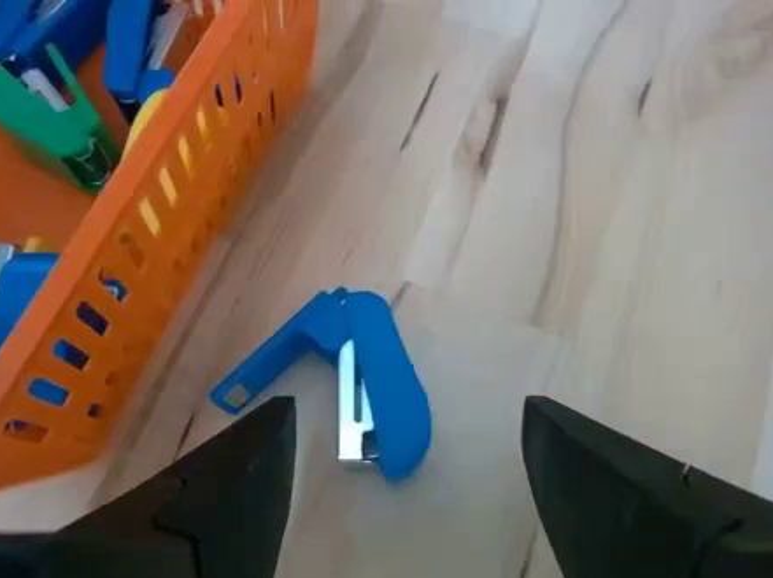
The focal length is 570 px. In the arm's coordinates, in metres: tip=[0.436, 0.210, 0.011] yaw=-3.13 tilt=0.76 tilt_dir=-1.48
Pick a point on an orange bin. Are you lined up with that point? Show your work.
Orange bin: pixel (191, 193)
Where the gripper would land if it went straight down: (413, 422)
Gap right in the picture: about -0.043 m
Gap up in the picture: about 0.046 m
Picture right, in the arm's axes = (cos(yaw), sin(yaw)) = (cos(-3.13), sin(-3.13)) = (-1.000, -0.012)
Picture up, in the arm's axes = (-sin(yaw), cos(yaw)) = (0.012, -1.000)
Move = gap right * picture right + gap up * picture up = -0.043 * (-1.000, -0.012) + 0.046 * (0.012, -1.000) = (0.044, -0.045) m
New position = tip + move = (0.436, 0.210) + (0.044, -0.045) = (0.480, 0.165) m
Length of the move = sqrt(0.044^2 + (-0.045)^2) = 0.063 m
Lined up (within 0.02 m)? 0.063 >= 0.02, so no
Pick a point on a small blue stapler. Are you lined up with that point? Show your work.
Small blue stapler: pixel (361, 379)
Where the gripper would land if it went straight down: (413, 422)
Gap right in the picture: about -0.010 m
Gap up in the picture: about 0.010 m
Picture right, in the arm's axes = (cos(yaw), sin(yaw)) = (cos(-3.13), sin(-3.13)) = (-1.000, -0.012)
Picture up, in the arm's axes = (-sin(yaw), cos(yaw)) = (0.012, -1.000)
Move = gap right * picture right + gap up * picture up = -0.010 * (-1.000, -0.012) + 0.010 * (0.012, -1.000) = (0.010, -0.010) m
New position = tip + move = (0.436, 0.210) + (0.010, -0.010) = (0.446, 0.200) m
Length of the move = sqrt(0.010^2 + (-0.010)^2) = 0.014 m
Lined up (within 0.02 m)? 0.014 < 0.02, so yes
